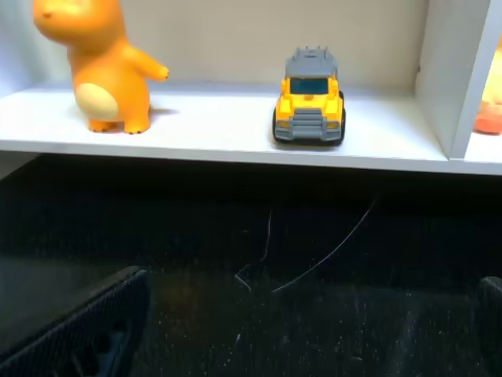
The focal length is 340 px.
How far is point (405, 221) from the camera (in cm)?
35.6
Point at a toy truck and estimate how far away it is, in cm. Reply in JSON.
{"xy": [309, 113], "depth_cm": 27.4}
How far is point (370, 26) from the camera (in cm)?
40.1
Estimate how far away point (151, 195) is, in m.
0.406
